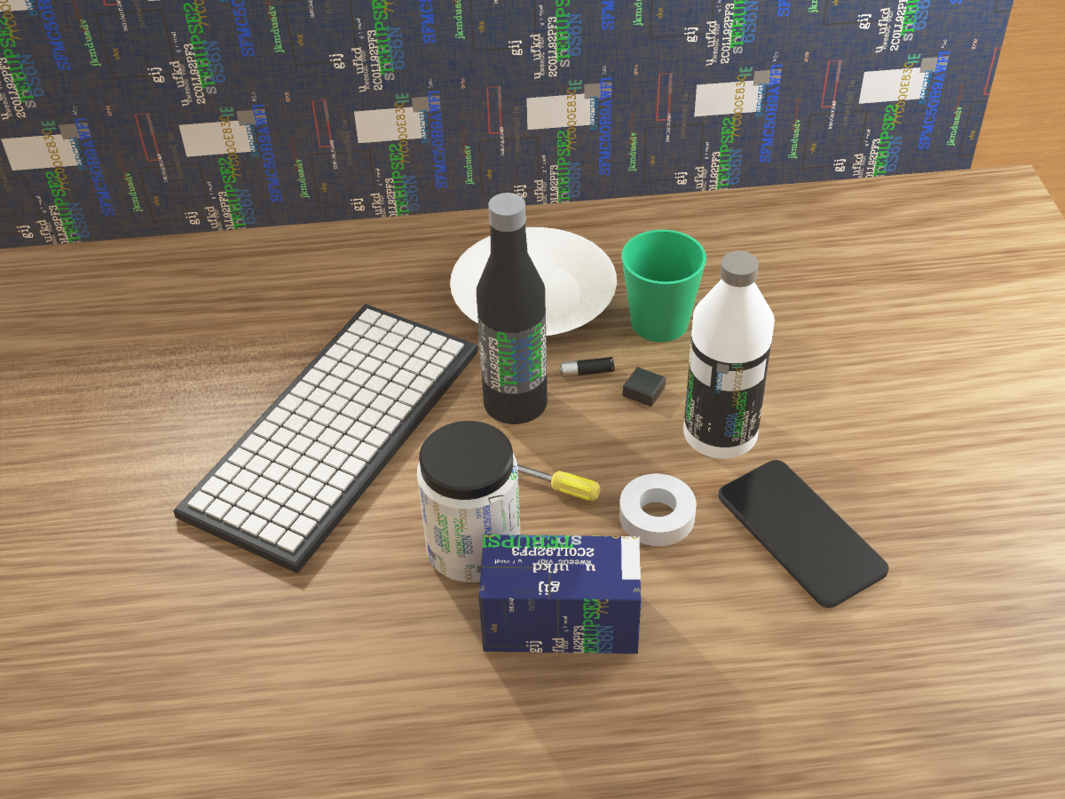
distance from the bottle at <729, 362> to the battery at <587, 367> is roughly 0.19 m
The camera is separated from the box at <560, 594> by 1.03 m.
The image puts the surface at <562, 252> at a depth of 1.40 m.
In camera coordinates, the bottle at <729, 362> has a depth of 1.13 m.
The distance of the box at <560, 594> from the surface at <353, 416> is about 0.31 m.
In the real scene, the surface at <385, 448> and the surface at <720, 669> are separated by 0.36 m, point to point.
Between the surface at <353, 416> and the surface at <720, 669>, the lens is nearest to the surface at <720, 669>.
